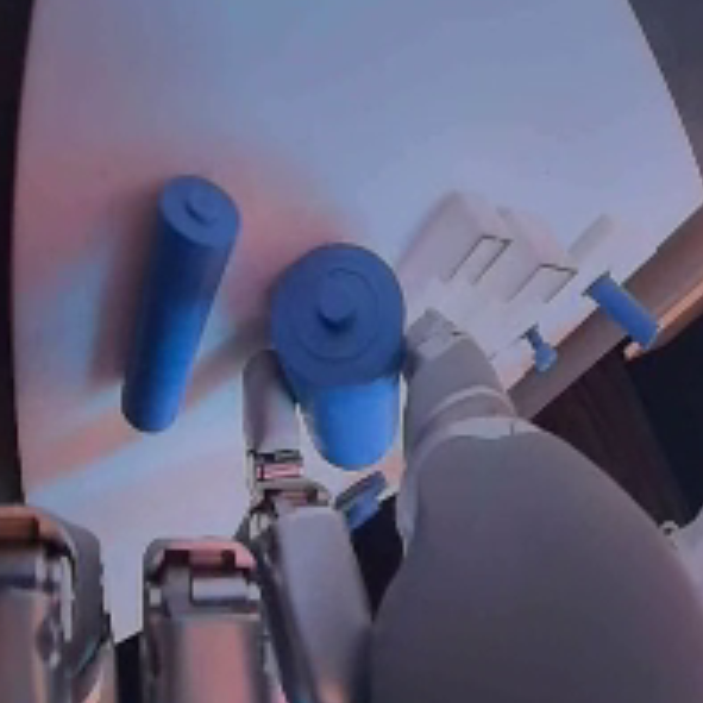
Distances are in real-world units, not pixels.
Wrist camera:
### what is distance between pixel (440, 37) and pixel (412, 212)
4.6 cm

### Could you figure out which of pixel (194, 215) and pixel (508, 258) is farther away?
pixel (508, 258)

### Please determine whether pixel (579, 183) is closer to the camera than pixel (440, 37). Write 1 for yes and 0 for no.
0

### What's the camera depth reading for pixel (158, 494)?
16.8 cm

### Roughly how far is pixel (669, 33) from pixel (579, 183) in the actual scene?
5.8 cm

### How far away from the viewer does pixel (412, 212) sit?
13.2 cm

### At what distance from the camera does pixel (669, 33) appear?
12.4 cm

